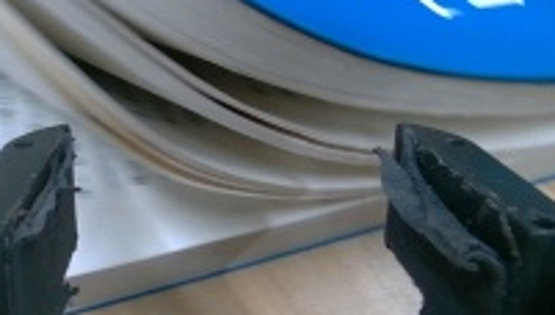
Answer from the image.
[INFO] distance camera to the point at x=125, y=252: 0.117 meters
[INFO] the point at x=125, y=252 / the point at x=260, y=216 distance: 0.028 meters
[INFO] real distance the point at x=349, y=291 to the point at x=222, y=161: 0.052 meters
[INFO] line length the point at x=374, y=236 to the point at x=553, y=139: 0.044 meters
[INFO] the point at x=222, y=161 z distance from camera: 0.114 meters
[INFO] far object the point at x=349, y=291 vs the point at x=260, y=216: the point at x=349, y=291
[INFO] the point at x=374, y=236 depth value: 0.146 meters
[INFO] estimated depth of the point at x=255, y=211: 0.125 meters
